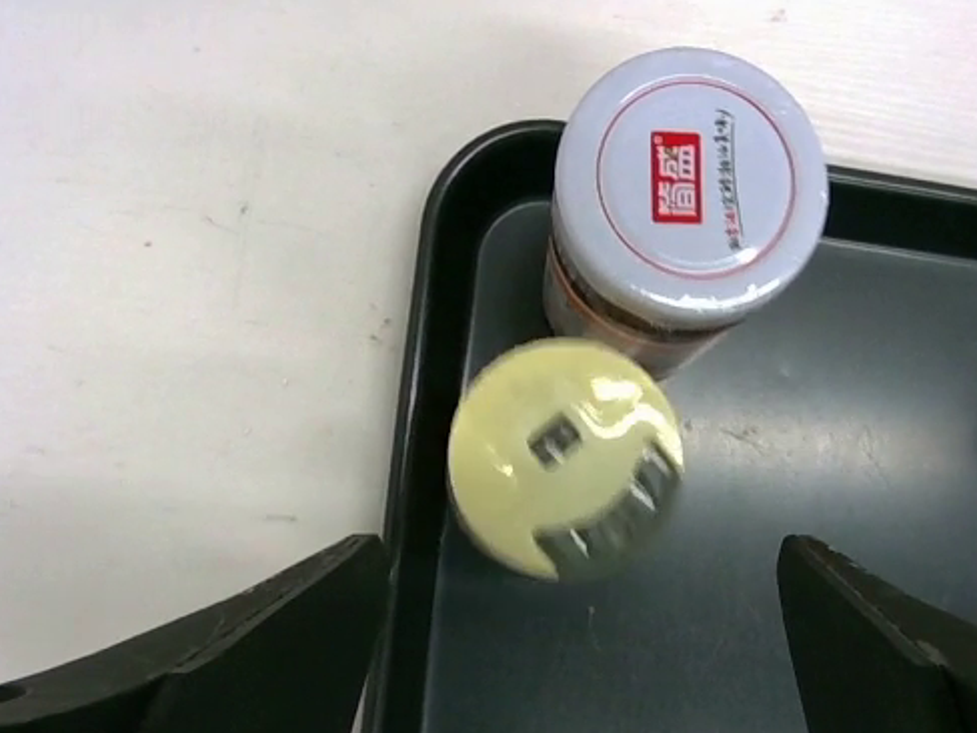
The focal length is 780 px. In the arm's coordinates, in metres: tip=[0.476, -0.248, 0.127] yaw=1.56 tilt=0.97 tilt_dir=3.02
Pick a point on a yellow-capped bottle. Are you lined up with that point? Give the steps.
Yellow-capped bottle: pixel (565, 461)
Spot straight below the gripper: (576, 553)
Offset right in the picture ≈ -0.002 m
Offset up in the picture ≈ 0.018 m
Picture right, in the arm's axes = (cos(yaw), sin(yaw)) = (cos(1.56), sin(1.56)) = (0.011, 1.000)
Picture up, in the arm's axes = (-sin(yaw), cos(yaw)) = (-1.000, 0.011)
Move = offset right × picture right + offset up × picture up = -0.002 × (0.011, 1.000) + 0.018 × (-1.000, 0.011) = (-0.018, -0.002) m
Target = tip + move = (0.476, -0.248) + (-0.018, -0.002) = (0.458, -0.250) m
Length of the move = √((-0.018)² + (-0.002)²) = 0.018 m
Lined up (within 0.02 m)? 0.018 < 0.02, so yes
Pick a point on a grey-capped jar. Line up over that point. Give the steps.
Grey-capped jar: pixel (691, 177)
Spot straight below the gripper: (576, 553)
Offset right in the picture ≈ 0.027 m
Offset up in the picture ≈ 0.081 m
Picture right, in the arm's axes = (cos(yaw), sin(yaw)) = (cos(1.56), sin(1.56)) = (0.011, 1.000)
Picture up, in the arm's axes = (-sin(yaw), cos(yaw)) = (-1.000, 0.011)
Move = offset right × picture right + offset up × picture up = 0.027 × (0.011, 1.000) + 0.081 × (-1.000, 0.011) = (-0.081, 0.028) m
Target = tip + move = (0.476, -0.248) + (-0.081, 0.028) = (0.395, -0.220) m
Length of the move = √((-0.081)² + 0.028²) = 0.086 m
Lined up before the move (within 0.02 m)? 0.086 ≥ 0.02, so no
